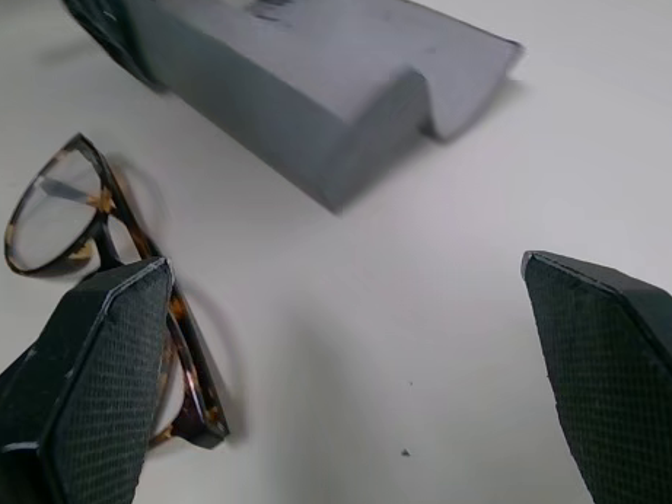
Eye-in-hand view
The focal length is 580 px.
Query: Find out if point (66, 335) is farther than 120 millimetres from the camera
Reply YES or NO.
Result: NO
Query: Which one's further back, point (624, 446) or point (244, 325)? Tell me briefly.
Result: My answer is point (244, 325).
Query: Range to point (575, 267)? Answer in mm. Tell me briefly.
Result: Somewhere near 90 millimetres.
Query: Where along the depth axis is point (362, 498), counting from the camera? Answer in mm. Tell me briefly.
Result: Point (362, 498) sits about 142 millimetres away.
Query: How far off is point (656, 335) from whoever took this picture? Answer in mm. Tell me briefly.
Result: Its depth is about 71 millimetres.
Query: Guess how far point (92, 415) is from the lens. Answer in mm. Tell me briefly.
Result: Maybe 65 millimetres.
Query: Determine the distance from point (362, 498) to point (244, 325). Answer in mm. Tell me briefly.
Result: Best guess: 61 millimetres.
